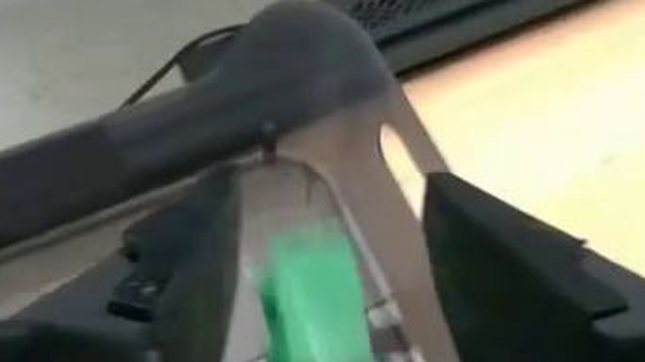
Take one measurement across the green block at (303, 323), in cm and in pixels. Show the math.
True size ≈ 2.3 cm
Endpoints: (266, 327), (365, 317)
Size in the image = √((365 − 266)² + (327 − 317)²) = 100 px
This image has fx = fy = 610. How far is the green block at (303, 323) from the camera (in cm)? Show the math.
Depth = focal length × true size ÷ size in the image = 610 × 2.3 ÷ 100 = 14.0 cm
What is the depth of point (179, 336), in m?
0.07
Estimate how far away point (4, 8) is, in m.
1.32
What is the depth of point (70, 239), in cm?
22.4
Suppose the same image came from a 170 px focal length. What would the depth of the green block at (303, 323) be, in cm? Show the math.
Depth = focal length × true size ÷ size in the image = 170 × 2.3 ÷ 100 = 3.9 cm
